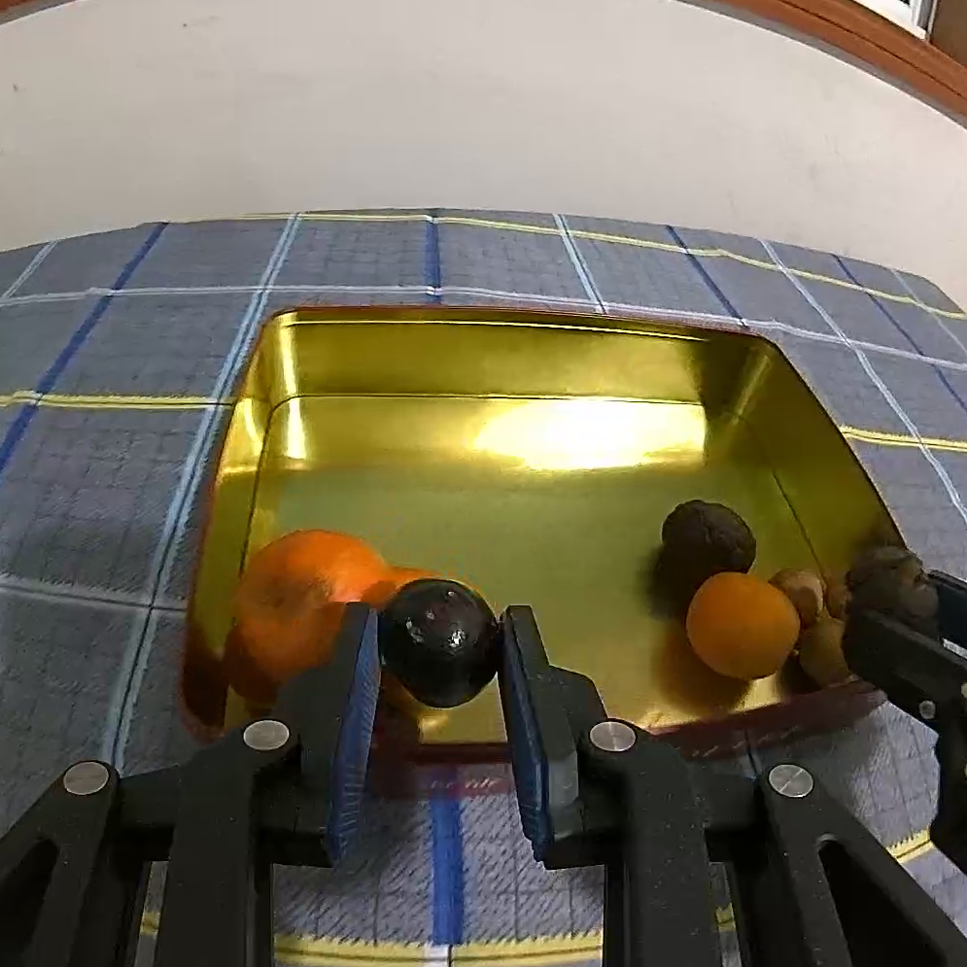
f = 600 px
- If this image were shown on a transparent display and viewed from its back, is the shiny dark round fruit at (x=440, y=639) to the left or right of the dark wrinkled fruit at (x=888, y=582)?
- Right
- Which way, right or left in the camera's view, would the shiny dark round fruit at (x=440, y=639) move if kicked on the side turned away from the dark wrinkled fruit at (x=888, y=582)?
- Right
